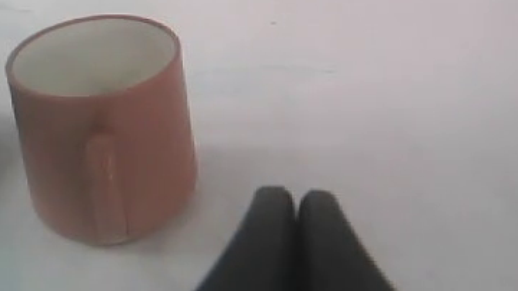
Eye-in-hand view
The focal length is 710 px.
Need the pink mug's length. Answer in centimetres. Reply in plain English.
Taking its longest dimension, the pink mug measures about 11.8 cm.
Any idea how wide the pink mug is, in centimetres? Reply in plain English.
A gripper closing on the pink mug needs an opening of about 7.9 cm.
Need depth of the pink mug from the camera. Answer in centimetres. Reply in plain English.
The scene depth at the pink mug is 32.0 cm.
